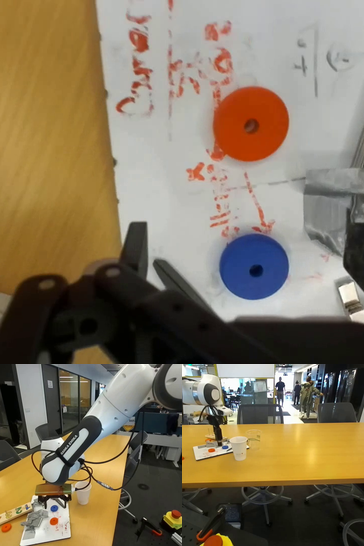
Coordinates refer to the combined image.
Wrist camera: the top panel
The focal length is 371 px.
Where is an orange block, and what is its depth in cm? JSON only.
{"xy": [234, 139], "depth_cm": 18.5}
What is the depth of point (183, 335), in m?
0.082
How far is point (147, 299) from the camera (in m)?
0.095
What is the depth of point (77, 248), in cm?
21.3
